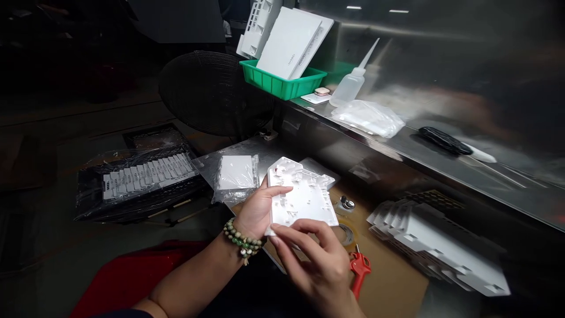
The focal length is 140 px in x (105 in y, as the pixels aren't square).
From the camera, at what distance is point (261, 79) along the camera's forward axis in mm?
436

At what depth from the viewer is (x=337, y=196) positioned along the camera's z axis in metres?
0.648

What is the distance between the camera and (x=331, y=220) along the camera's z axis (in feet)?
1.094

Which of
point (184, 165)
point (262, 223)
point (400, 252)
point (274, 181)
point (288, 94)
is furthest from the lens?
point (184, 165)

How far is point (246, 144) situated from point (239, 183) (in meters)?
0.371

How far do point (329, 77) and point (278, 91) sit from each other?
0.698 ft

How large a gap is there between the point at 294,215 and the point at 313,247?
0.089m

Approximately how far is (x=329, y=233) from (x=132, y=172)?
4.106 feet

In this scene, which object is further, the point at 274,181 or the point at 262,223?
the point at 274,181

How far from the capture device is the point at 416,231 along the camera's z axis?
0.396 meters

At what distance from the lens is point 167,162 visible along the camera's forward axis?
94.6cm

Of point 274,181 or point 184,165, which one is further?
point 184,165

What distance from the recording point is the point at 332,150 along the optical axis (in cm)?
76.0

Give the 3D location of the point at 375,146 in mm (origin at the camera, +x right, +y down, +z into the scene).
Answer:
(230, -43, 333)

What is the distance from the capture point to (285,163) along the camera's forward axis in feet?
0.889

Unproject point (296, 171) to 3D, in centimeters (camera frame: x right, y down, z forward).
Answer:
(3.5, 3.4, 30.5)

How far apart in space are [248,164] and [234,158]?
80mm

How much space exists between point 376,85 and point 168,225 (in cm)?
173.8

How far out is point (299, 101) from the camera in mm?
453

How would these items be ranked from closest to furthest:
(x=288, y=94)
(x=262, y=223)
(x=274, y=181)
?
(x=262, y=223)
(x=274, y=181)
(x=288, y=94)

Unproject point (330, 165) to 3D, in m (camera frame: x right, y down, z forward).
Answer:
(0.269, 0.035, 0.746)

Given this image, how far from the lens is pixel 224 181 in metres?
0.562

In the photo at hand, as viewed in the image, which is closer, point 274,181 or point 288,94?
point 274,181
